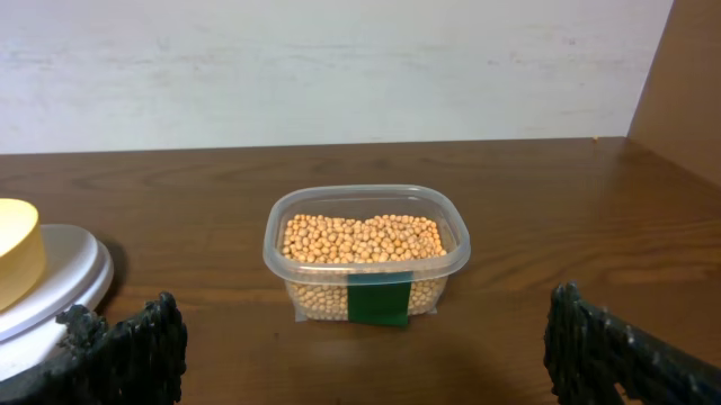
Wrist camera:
> If a text caption were centered exactly between the green label at column 376, row 298 and the yellow scoop at column 20, row 240, on which side of the caption would the yellow scoop at column 20, row 240 be: left or right?
left
> If the camera pans left, does the yellow scoop at column 20, row 240 leave the frame later or earlier than whatever is at the centre right now?
later
